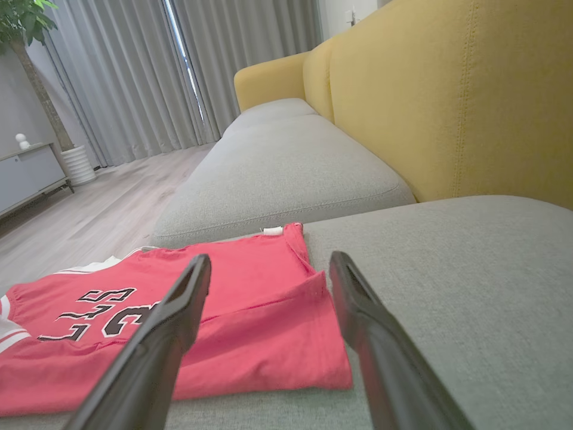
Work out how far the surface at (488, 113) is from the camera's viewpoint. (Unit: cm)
The camera is 46.6 cm from the surface at (488, 113).
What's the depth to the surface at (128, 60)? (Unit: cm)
The depth is 320.3 cm.
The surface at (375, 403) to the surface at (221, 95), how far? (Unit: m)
Just about 3.695 m.
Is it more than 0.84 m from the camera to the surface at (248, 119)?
Yes.
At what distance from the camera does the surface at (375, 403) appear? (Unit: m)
It's 0.067 m away.
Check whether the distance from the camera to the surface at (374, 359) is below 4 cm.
No.
